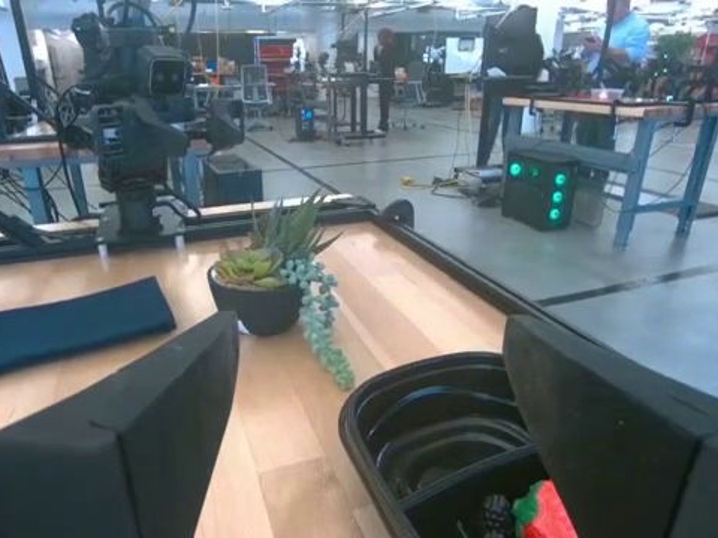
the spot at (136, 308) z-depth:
47.8 cm
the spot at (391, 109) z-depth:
466.1 cm
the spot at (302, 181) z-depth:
364.0 cm
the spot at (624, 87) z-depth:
302.1 cm
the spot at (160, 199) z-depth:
74.5 cm
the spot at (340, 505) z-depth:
28.7 cm
